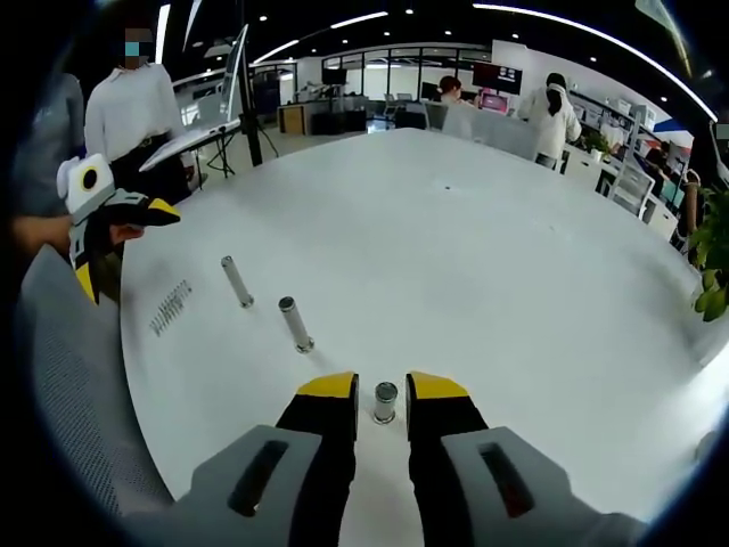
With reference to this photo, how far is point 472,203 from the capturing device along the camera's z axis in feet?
1.340

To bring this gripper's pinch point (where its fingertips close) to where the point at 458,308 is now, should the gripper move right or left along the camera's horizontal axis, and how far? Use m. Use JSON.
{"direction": "right", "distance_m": 0.080}

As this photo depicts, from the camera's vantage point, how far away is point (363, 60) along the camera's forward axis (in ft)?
12.500

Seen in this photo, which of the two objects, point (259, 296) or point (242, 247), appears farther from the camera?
point (242, 247)

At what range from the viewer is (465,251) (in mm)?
299

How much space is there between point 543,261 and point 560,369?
17.5 centimetres

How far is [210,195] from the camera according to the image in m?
0.462

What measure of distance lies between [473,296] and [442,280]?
39 millimetres

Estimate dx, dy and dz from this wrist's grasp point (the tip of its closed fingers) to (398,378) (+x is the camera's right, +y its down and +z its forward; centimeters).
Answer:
(1.5, 2.5, 4.9)

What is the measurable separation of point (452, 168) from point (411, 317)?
0.489m

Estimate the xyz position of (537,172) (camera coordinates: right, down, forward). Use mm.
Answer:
(569, -333, 653)

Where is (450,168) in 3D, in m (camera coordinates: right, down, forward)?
(0.197, -0.258, 0.564)

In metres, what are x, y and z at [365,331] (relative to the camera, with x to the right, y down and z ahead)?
(-0.008, 0.056, 0.209)

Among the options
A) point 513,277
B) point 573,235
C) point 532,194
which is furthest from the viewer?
point 532,194

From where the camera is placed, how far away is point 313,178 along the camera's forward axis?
0.492m

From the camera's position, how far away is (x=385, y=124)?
4.424 meters

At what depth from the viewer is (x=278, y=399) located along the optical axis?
0.514ft

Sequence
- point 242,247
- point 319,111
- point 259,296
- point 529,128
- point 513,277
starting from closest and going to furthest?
point 259,296 < point 513,277 < point 242,247 < point 529,128 < point 319,111

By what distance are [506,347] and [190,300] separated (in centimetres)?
34.6

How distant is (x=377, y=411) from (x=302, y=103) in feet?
18.167

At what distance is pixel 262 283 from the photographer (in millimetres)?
252

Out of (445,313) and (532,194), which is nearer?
(445,313)

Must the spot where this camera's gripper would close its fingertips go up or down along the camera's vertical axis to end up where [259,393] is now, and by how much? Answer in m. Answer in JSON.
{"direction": "down", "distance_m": 0.039}

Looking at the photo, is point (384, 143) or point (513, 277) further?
point (384, 143)

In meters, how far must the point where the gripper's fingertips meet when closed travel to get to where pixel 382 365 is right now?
0.061

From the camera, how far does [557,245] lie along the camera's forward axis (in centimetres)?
31.8

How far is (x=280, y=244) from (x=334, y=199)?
0.464 feet
